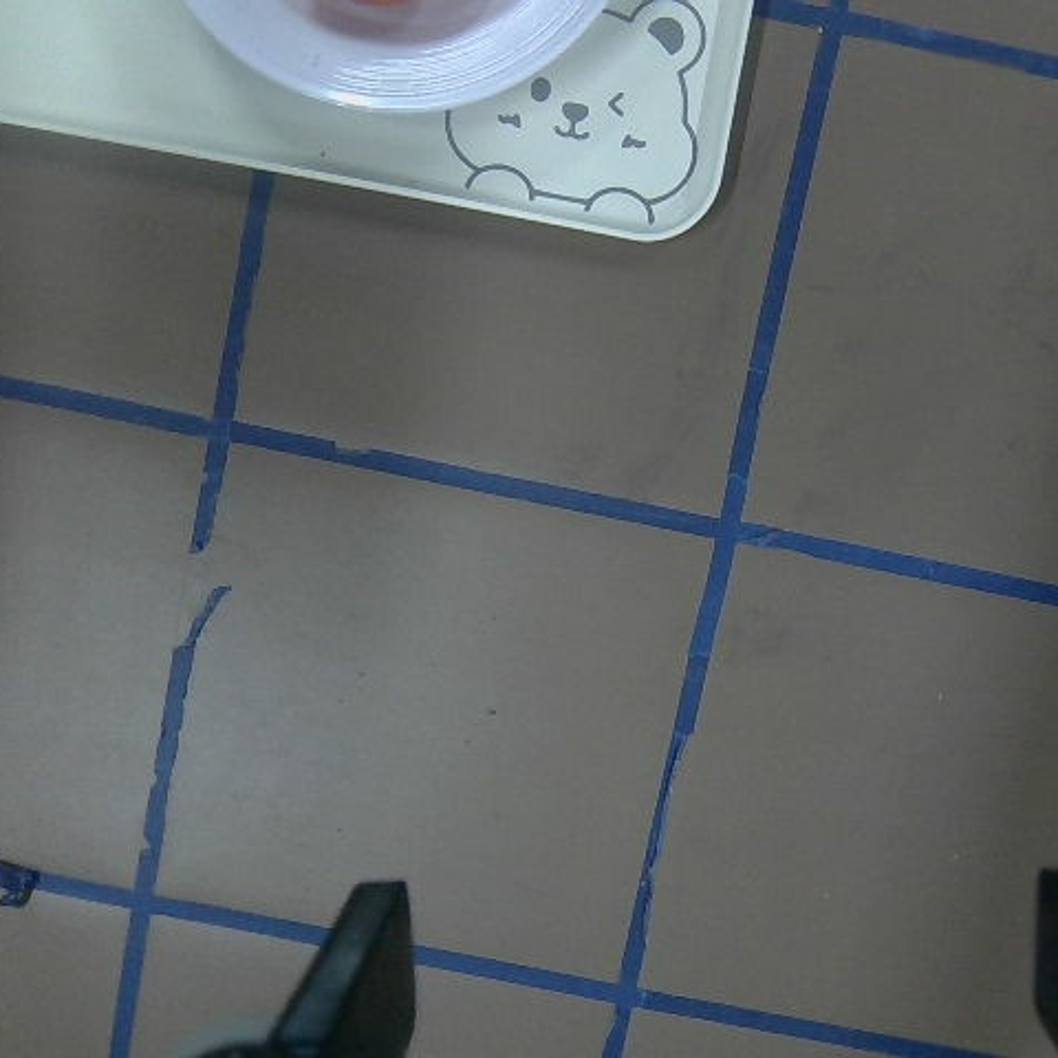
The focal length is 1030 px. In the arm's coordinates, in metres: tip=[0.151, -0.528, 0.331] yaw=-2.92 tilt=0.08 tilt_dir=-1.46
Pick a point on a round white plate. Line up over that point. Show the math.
Round white plate: at (419, 54)
Where the gripper would land: (663, 626)
Error right in the image ≈ -0.105 m
Error up in the image ≈ 0.263 m
Image right, in the arm's axes = (cos(yaw), sin(yaw)) = (cos(-2.92), sin(-2.92)) = (-0.976, -0.220)
Image up, in the arm's axes = (-sin(yaw), cos(yaw)) = (0.220, -0.976)
Move = error right · image right + error up · image up = -0.105 · (-0.976, -0.220) + 0.263 · (0.220, -0.976) = (0.160, -0.234) m
Goal = tip + move = (0.151, -0.528) + (0.160, -0.234) = (0.311, -0.762) m
Distance to move = √(0.160² + (-0.234)²) = 0.283 m
Already lined up (within 0.02 m)? 0.283 ≥ 0.02, so no
